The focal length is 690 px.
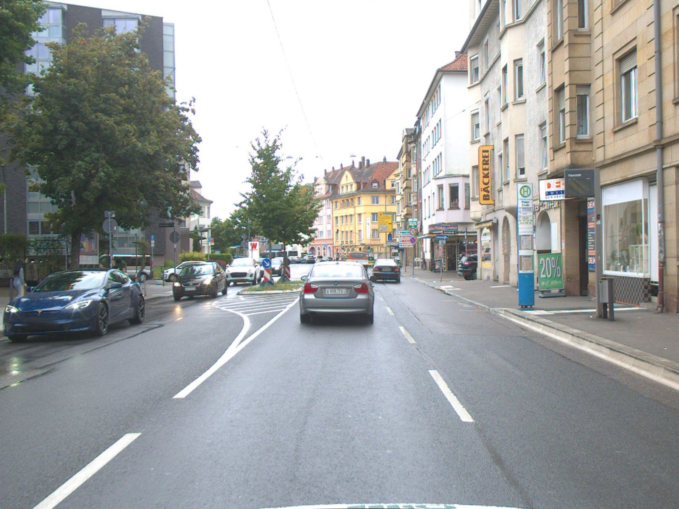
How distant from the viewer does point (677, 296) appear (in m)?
16.0

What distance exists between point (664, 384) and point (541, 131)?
65.1ft

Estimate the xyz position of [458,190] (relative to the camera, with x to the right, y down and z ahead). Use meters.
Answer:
(9.69, -4.94, 55.21)

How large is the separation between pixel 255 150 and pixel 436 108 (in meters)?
34.9

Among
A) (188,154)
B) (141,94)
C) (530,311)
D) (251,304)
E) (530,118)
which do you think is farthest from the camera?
(188,154)

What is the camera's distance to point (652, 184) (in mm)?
17886

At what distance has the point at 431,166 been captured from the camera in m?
65.2

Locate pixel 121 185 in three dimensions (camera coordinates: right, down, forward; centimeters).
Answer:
(-1017, -304, 3238)

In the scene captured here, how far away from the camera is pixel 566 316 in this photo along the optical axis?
1639cm

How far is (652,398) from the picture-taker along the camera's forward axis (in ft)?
25.5

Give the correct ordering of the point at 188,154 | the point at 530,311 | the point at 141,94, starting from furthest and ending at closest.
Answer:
the point at 188,154 → the point at 141,94 → the point at 530,311

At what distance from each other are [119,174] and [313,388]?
24116 millimetres

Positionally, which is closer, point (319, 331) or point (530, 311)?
point (319, 331)

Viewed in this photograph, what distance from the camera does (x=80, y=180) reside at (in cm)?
2850

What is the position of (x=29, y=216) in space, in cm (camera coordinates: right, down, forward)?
(-2421, -287, 5460)

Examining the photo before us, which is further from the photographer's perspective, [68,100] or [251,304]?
[68,100]

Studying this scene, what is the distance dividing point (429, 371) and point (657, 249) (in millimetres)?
11095

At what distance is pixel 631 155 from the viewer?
18.3 m

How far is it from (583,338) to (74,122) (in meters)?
23.7

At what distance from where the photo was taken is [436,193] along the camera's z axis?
56.9 m

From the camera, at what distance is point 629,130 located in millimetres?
18574

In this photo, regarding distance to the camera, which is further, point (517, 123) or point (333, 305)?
point (517, 123)

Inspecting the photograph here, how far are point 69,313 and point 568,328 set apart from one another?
34.1 ft
